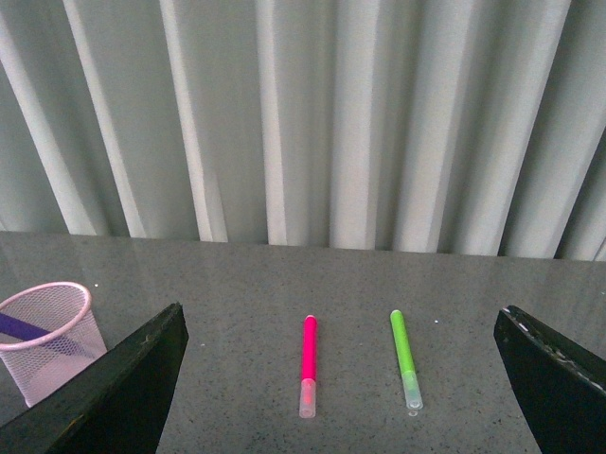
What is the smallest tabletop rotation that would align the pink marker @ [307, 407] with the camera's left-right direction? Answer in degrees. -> 87°
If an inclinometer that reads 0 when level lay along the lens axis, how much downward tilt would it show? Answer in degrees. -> 28°
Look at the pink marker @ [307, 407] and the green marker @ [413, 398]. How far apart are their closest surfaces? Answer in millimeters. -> 91 mm
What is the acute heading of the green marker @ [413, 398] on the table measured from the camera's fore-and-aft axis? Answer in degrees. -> 3°
